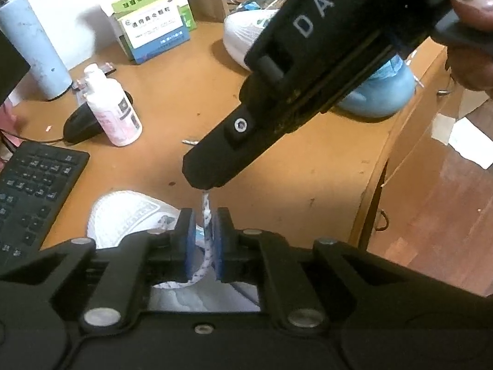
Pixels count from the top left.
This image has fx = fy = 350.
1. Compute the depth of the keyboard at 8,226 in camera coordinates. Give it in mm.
Somewhere near 352 mm.
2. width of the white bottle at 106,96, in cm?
Best guess: 4.4 cm.
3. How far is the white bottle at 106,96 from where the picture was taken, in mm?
Somewhere near 383 mm.
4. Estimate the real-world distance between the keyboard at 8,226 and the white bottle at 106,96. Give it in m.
About 0.196 m apart.
